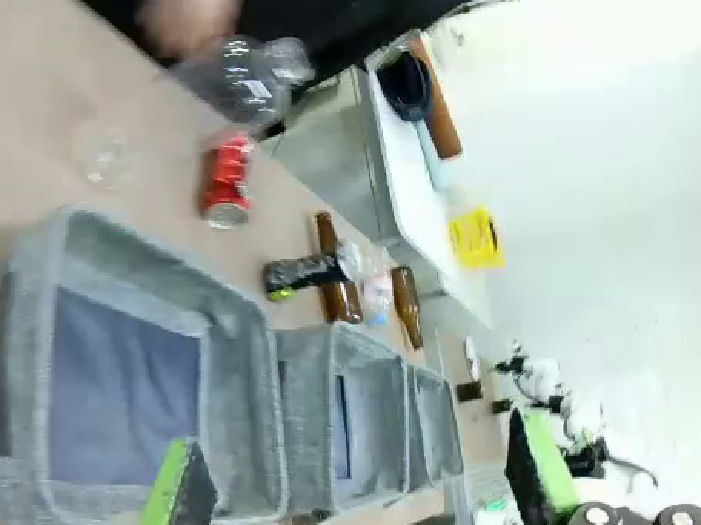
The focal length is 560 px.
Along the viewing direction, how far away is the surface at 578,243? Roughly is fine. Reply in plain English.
Its depth is about 368 centimeters.

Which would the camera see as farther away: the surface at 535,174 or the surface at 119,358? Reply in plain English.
The surface at 535,174, I'd say.

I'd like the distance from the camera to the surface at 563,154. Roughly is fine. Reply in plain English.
Maybe 308 centimeters.

